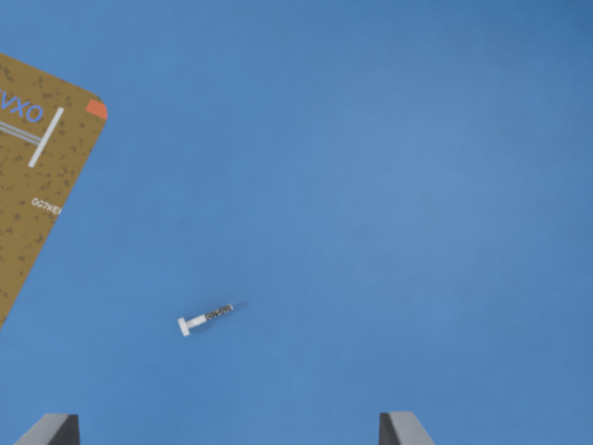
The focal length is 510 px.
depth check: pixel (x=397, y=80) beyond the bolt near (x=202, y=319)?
Yes.
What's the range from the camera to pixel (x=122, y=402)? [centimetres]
26.3 centimetres.
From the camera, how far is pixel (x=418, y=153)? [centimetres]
32.6 centimetres.
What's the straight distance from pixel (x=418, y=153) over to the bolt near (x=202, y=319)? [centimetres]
16.9 centimetres.
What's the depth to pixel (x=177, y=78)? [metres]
0.300 metres.
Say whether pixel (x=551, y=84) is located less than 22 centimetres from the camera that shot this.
No.
